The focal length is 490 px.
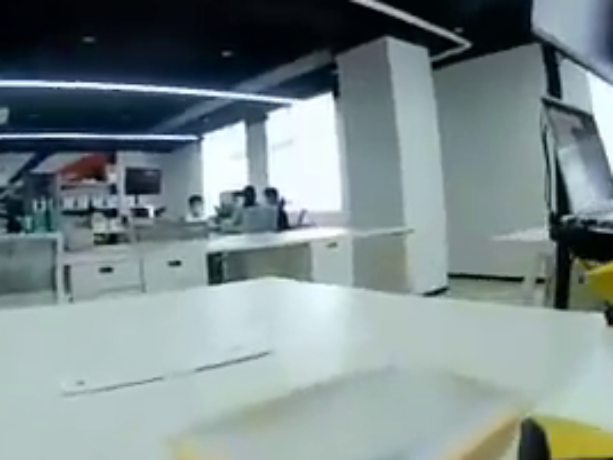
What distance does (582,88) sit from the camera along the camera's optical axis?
4304 mm

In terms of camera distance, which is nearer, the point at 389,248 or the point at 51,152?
the point at 389,248

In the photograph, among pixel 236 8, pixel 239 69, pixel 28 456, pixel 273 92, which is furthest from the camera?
pixel 273 92

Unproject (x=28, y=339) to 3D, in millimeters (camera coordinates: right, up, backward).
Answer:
(-472, -197, -720)

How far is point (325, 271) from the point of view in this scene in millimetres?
3372

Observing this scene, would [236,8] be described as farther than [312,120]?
No

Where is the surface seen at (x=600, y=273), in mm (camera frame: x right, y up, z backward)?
(173, -26, -243)

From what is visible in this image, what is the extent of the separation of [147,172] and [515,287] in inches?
167.96

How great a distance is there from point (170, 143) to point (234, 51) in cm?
179.6

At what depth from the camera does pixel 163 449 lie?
14.94 inches

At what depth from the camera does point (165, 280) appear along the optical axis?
8.496ft

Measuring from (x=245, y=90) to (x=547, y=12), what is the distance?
523.4cm

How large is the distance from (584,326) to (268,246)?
8.765ft

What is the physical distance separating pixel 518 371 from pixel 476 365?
0.058m

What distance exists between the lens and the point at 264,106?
6060 millimetres

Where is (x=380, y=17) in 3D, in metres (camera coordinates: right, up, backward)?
(0.762, 2.002, -4.265)

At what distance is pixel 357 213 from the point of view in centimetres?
491.9

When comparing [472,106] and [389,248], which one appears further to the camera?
[472,106]

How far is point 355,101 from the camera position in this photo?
488.3 centimetres

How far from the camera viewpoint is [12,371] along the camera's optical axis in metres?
0.549

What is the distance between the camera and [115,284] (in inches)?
94.47

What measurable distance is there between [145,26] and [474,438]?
168.10 inches

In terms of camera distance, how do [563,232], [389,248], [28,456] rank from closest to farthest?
[28,456], [563,232], [389,248]
